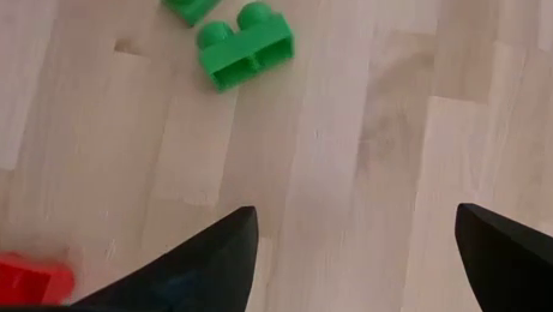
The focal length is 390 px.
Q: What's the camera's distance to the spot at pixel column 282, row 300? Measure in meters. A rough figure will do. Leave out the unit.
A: 0.27
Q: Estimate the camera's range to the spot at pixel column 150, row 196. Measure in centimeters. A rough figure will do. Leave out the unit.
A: 28
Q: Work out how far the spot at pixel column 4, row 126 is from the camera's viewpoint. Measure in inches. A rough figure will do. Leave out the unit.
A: 11
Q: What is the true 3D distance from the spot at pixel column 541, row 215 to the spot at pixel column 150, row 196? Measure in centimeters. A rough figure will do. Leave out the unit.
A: 28
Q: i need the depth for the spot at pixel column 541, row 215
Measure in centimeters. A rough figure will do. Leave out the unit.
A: 27
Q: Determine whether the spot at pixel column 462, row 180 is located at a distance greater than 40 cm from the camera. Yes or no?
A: no
